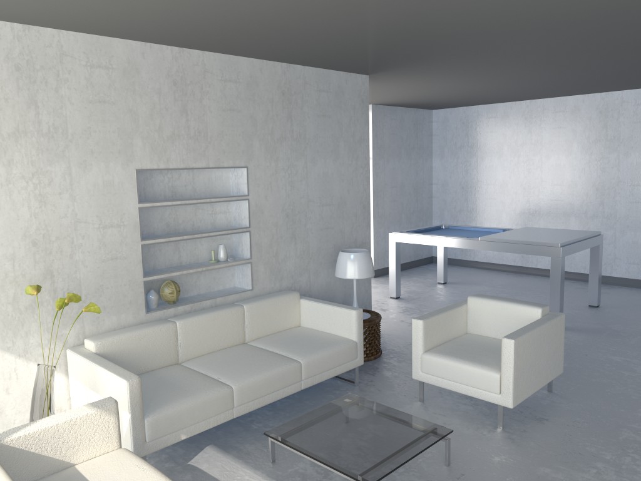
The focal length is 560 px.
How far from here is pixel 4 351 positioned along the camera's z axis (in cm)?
320

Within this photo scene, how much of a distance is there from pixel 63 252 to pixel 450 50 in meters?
3.07

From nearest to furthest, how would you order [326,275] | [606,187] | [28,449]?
[28,449], [326,275], [606,187]

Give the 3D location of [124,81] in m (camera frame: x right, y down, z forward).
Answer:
(-1.27, -1.03, 3.58)

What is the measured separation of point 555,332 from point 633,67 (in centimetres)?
296

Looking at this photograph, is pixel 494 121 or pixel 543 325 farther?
pixel 494 121

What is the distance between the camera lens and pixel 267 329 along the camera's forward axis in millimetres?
4293

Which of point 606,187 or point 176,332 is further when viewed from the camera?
point 606,187

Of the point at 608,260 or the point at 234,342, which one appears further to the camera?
the point at 608,260

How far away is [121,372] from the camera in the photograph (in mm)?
2989

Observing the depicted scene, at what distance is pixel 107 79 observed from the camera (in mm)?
3503

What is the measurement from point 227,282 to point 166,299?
2.11 ft

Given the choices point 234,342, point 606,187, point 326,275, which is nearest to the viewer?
point 234,342

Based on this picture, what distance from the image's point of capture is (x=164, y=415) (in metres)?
3.01

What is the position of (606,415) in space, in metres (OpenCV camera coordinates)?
(1.87, 1.14, 3.63)

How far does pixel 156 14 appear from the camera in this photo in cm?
301

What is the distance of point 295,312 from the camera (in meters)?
4.50

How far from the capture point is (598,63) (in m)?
4.94

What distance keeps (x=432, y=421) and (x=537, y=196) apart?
17.1 ft

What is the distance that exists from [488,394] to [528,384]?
0.91 feet

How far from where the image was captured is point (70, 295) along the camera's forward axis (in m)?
3.12

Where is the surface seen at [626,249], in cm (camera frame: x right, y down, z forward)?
(395, 12, 717)

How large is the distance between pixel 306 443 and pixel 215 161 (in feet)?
7.03
